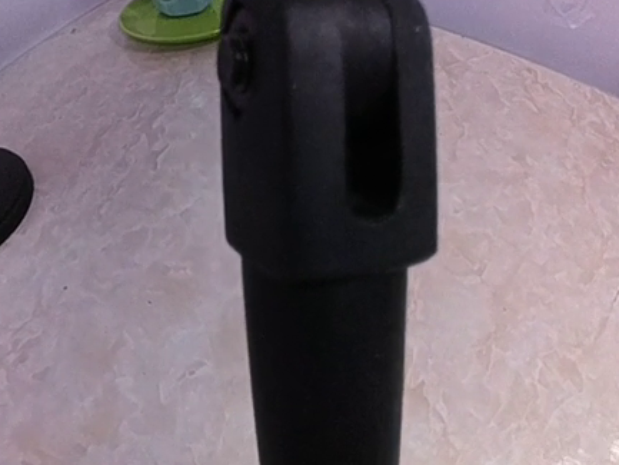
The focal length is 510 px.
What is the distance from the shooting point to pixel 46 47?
47.9 cm

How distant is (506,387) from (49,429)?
251mm

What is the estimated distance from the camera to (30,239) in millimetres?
313

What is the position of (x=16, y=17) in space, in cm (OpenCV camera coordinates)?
(-33.5, -24.8, 47.6)

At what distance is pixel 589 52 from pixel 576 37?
23mm

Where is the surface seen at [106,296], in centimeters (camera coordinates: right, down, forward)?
(-12.3, 3.8, 28.7)

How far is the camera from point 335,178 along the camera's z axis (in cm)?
4.3

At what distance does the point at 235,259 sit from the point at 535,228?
0.20 meters

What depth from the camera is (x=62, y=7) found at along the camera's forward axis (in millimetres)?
527

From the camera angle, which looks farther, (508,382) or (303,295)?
(508,382)

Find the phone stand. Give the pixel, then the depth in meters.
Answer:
(329, 339), 0.048 meters

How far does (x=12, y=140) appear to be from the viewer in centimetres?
38.0

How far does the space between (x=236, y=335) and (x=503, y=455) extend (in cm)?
15.9

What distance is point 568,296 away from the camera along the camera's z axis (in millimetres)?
293

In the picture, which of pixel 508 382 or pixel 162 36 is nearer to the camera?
pixel 508 382

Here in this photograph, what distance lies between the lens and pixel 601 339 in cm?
27.3

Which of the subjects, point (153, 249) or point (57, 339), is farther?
point (153, 249)

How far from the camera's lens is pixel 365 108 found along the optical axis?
0.141 feet
